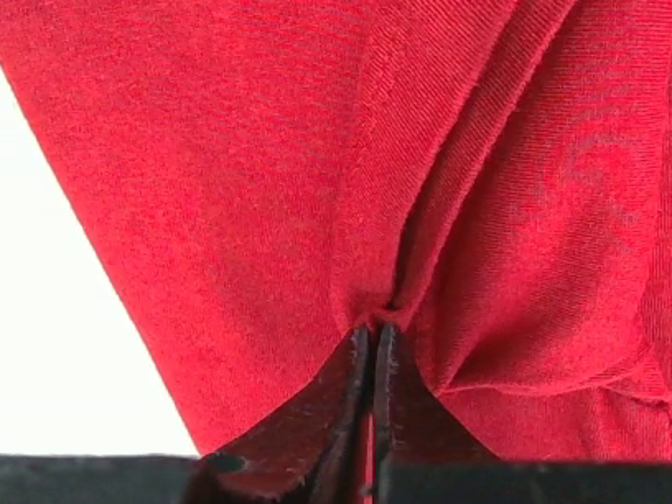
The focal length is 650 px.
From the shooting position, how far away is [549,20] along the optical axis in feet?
0.38

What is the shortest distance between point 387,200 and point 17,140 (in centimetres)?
8.2

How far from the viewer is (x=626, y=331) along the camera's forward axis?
0.443ft

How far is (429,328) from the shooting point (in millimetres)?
146

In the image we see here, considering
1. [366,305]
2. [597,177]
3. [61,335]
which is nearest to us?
[597,177]

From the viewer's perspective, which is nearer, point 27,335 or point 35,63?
point 35,63

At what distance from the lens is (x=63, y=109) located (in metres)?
0.14

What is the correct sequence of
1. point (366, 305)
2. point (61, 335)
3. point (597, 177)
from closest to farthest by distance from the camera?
point (597, 177) < point (366, 305) < point (61, 335)

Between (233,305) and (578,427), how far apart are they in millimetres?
92

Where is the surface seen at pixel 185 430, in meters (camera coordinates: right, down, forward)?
(-0.039, 0.047, 0.173)

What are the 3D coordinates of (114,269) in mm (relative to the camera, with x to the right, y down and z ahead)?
(-51, 4, 154)

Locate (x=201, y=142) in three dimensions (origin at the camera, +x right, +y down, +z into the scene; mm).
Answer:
(-28, -23, 142)

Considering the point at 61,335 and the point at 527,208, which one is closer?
the point at 527,208

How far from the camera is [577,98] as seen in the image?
0.12 meters

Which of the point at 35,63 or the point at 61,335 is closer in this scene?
the point at 35,63

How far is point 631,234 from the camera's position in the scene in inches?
4.95

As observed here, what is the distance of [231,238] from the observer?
148 mm

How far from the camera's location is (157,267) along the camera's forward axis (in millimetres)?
152

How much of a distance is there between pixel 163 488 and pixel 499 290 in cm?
11.0

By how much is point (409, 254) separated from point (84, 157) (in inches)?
2.86

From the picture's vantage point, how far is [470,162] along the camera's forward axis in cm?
12.8

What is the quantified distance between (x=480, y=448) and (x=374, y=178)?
0.224ft
